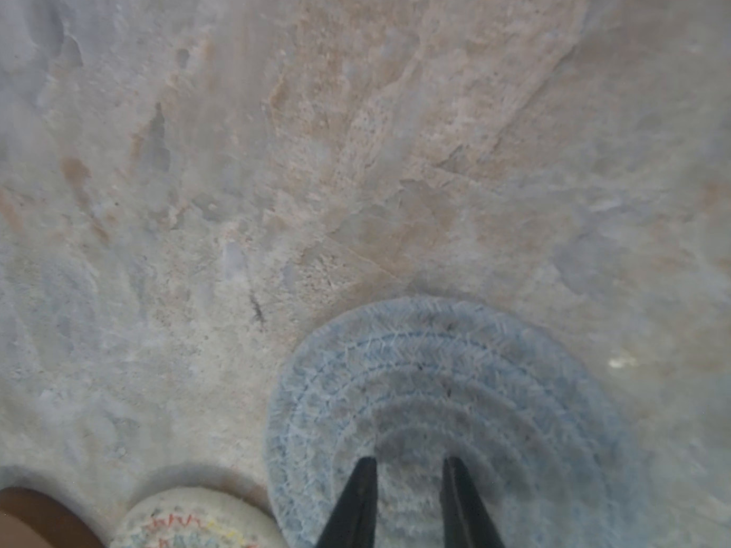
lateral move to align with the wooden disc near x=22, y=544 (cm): left: 16.2
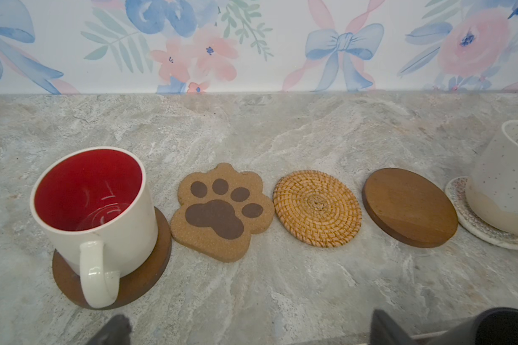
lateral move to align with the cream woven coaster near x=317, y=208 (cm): right: 9.0
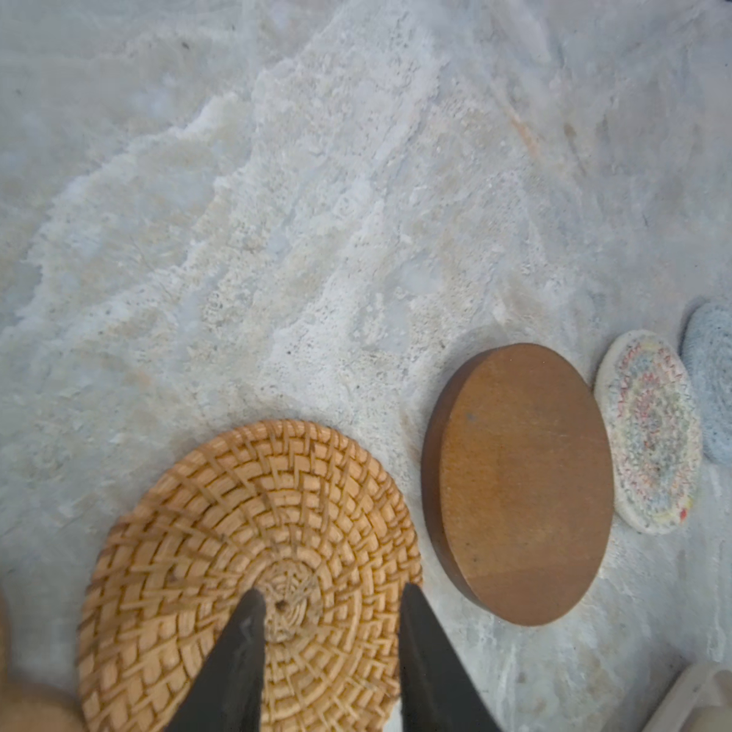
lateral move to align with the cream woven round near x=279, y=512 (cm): left: 1.3
